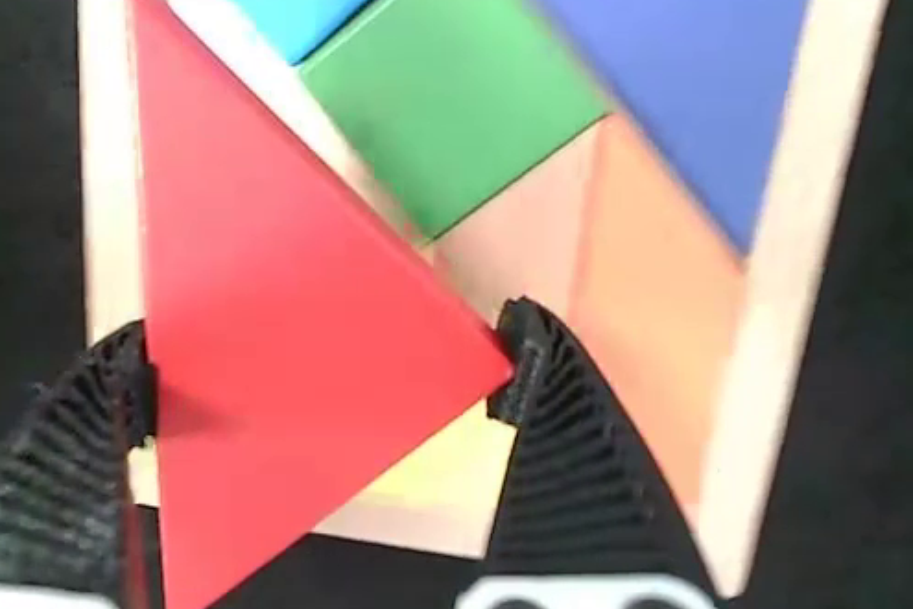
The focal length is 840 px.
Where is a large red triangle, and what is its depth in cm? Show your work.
Location: (270, 349)
Endpoints: (146, 305), (444, 284)
Span in the image = √((444 − 146)² + (305 − 284)²) = 299 px
Physical span ≈ 4.3 cm
Depth = focal length × physical span / span in the image = 840 × 4.3 / 299 = 12.1 cm
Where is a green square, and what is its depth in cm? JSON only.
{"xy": [458, 80], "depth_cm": 13.5}
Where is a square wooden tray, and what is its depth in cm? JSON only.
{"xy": [106, 15], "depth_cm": 14.5}
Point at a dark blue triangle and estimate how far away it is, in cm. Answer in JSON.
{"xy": [675, 34], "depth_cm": 13.2}
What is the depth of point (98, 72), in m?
0.147
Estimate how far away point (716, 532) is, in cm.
15.4
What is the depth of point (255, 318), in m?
0.122
